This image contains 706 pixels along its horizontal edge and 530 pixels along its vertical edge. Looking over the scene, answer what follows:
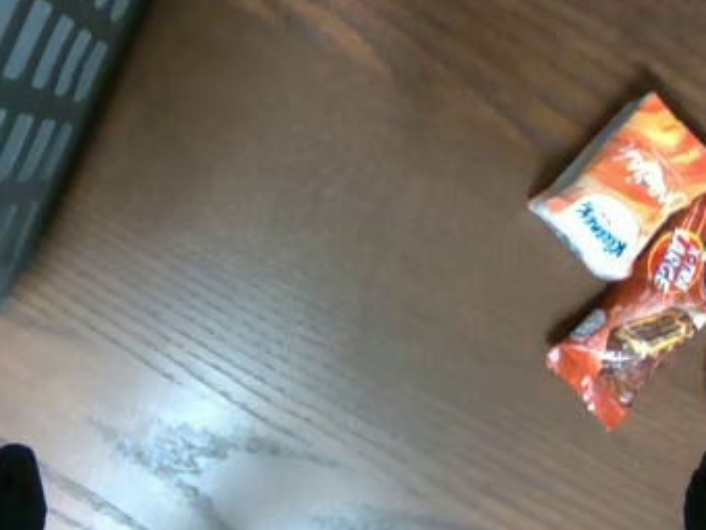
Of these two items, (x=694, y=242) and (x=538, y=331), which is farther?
(x=538, y=331)

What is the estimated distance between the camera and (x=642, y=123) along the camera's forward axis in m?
0.296

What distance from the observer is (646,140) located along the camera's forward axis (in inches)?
11.58

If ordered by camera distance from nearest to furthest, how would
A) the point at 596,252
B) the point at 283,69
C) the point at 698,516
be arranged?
the point at 698,516 < the point at 596,252 < the point at 283,69

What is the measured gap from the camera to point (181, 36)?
32.3 centimetres

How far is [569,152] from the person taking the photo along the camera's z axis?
32.7 cm

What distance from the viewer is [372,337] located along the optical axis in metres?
0.335

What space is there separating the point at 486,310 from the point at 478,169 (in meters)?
0.070

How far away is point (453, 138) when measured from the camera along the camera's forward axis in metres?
0.327

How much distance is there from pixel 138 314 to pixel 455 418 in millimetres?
166

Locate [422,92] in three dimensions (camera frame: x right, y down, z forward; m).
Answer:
(0.034, -0.084, 0.325)

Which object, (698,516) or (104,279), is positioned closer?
(698,516)

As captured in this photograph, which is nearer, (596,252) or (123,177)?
(596,252)

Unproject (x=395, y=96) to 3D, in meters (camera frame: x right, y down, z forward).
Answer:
(0.021, -0.082, 0.325)

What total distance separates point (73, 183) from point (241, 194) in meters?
0.083

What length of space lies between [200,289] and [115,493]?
112mm

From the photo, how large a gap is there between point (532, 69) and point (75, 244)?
239mm

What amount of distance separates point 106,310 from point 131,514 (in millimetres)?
104

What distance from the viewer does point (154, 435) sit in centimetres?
34.0

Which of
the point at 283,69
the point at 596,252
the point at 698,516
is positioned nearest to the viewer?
the point at 698,516

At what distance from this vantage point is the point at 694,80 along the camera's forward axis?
324 mm

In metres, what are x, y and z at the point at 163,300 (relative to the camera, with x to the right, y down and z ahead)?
(-0.094, 0.017, 0.334)

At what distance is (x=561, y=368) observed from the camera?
1.064ft
